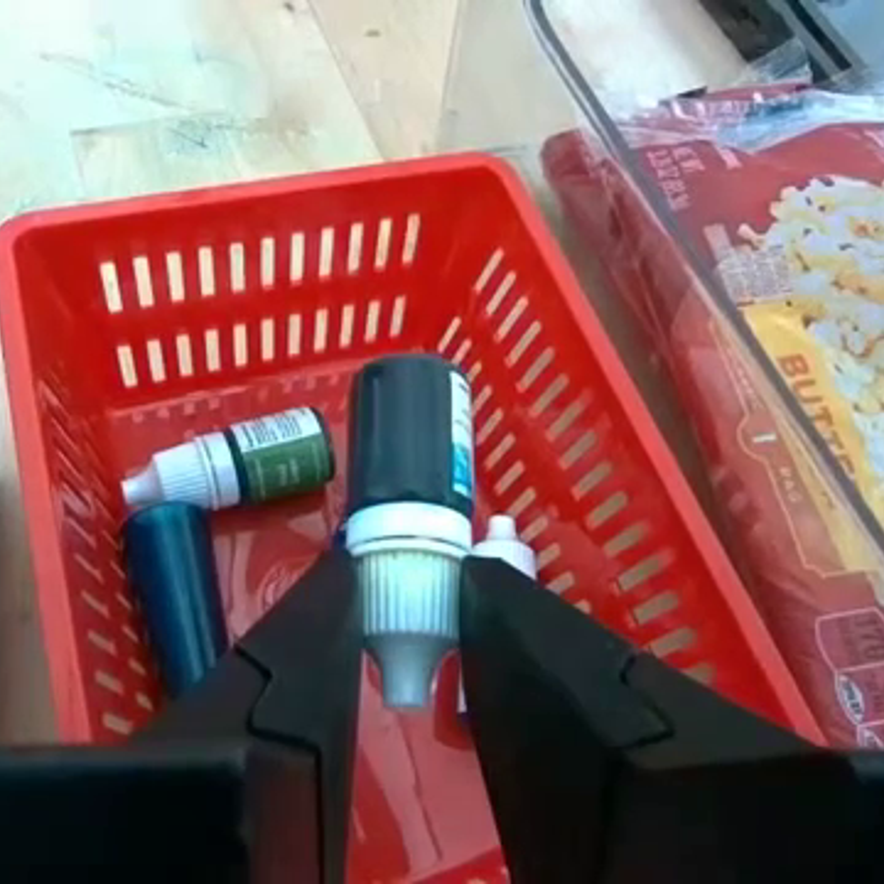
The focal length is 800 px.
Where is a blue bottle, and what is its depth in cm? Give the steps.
Pixel: (175, 585)
Edges: (139, 604), (217, 593)
Size in the image = sqrt((217 - 139)^2 + (604 - 593)^2) = 79 px
Real size ≈ 1.7 cm
Depth = focal length * real size / size in the image = 800 * 1.7 / 79 = 17.2 cm
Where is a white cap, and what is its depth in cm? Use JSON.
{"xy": [408, 600], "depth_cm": 10.4}
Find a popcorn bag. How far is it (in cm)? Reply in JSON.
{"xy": [865, 345], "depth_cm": 17.8}
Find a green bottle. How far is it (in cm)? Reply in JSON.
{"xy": [266, 455], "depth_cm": 18.2}
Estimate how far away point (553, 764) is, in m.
0.071
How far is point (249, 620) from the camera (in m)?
0.180
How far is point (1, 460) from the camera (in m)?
0.193
